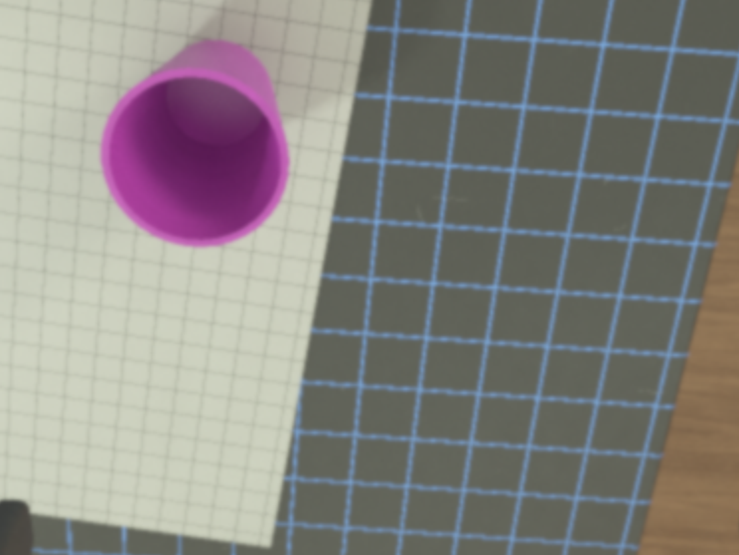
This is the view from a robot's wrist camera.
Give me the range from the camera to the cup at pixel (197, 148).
46.6 centimeters

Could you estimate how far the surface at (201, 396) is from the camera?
53.2 centimeters

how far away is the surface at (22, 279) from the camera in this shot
50.2 centimeters

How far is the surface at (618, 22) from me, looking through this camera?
46.1 centimeters

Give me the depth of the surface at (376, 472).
55.7 centimeters

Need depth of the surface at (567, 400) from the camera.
54.1 centimeters

